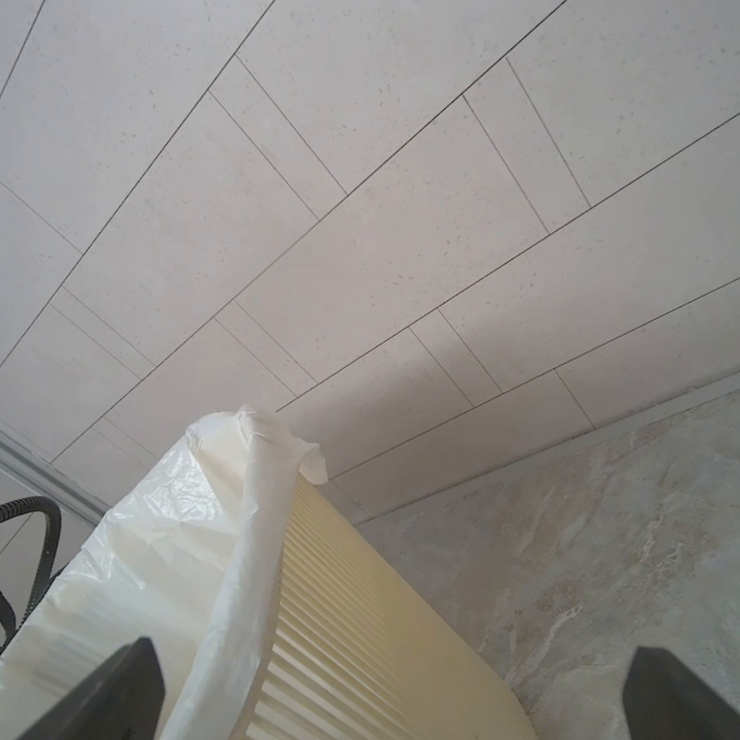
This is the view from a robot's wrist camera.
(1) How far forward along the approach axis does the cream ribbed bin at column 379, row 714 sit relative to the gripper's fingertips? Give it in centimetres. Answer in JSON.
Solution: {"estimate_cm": 7.3}
